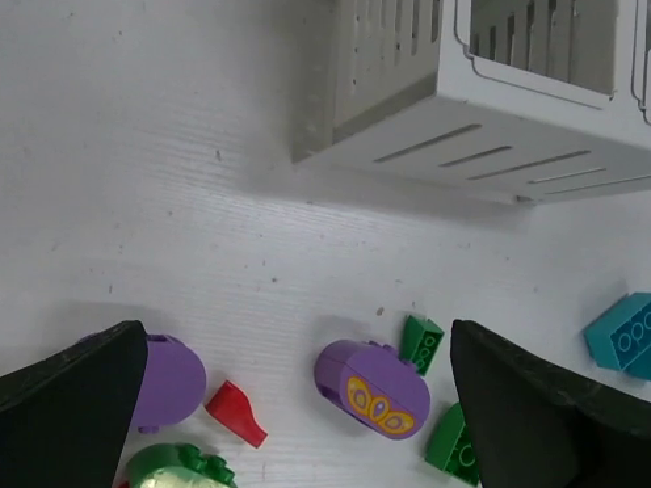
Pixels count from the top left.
Operator: If the green brick at (423, 335) slid into the small green lego at (177, 478), which way would the small green lego at (177, 478) get knocked from the camera's view, right or left? Return JSON.
Robot: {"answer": "left"}
Operator: If a robot that mixes up left and right were told to grab the one on the right in this view, which of the small green lego at (177, 478) or the green brick at (423, 335) would it grab? Return JSON.
Robot: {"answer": "the small green lego"}
Operator: From the camera's perspective, if the gripper moves sideways to knock the purple rounded lego at (379, 387) aside, is the gripper side closest to the purple rounded lego at (379, 387) its right or left? Return JSON.
Robot: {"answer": "right"}
